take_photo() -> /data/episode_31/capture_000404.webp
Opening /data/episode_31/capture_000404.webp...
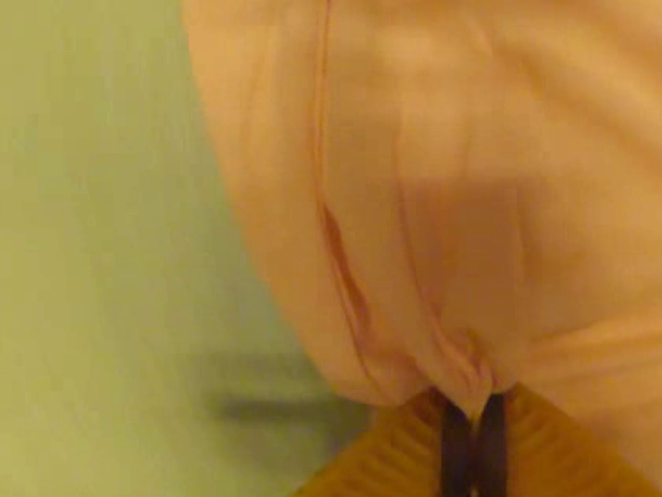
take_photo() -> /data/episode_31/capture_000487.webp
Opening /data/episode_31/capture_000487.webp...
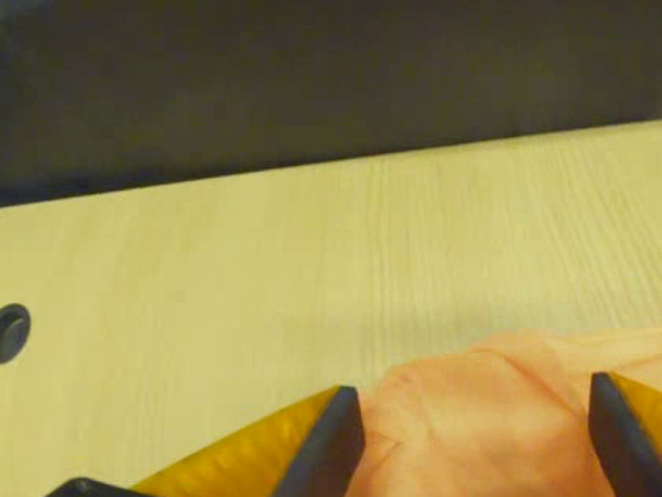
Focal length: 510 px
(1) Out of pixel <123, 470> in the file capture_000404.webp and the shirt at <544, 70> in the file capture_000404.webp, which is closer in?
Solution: Of pixel <123, 470> in the file capture_000404.webp and the shirt at <544, 70> in the file capture_000404.webp, nearest the camera position is the shirt at <544, 70> in the file capture_000404.webp.
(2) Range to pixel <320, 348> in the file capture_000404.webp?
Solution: From where the picture was taken, pixel <320, 348> in the file capture_000404.webp is about 13.6 centimetres away.
